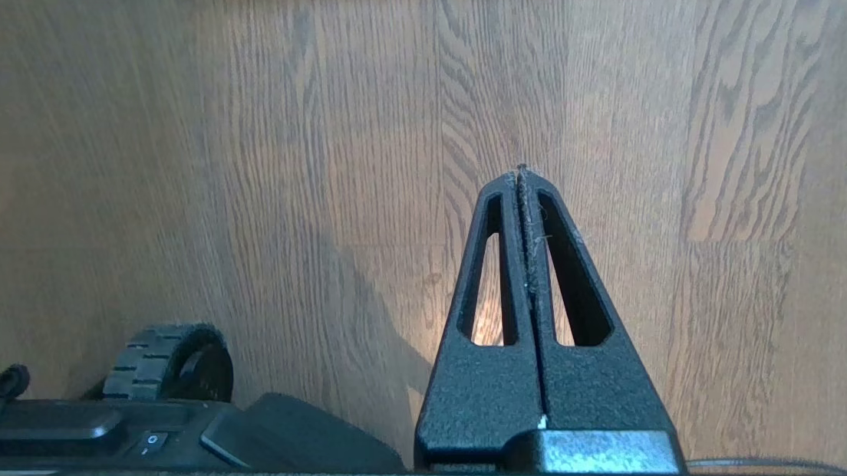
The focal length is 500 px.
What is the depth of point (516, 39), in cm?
47.8
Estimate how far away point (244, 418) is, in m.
0.386
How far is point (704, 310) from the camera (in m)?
0.533
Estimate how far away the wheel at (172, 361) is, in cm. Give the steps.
Actual size ≈ 10.9 cm
Opposite edges: (116, 361), (231, 363)
Size in the image = √((231 − 116)² + (363 − 361)²) = 115 px
Distance = focal length × actual size ÷ size in the image = 500 × 10.9 ÷ 115 = 47.4 cm
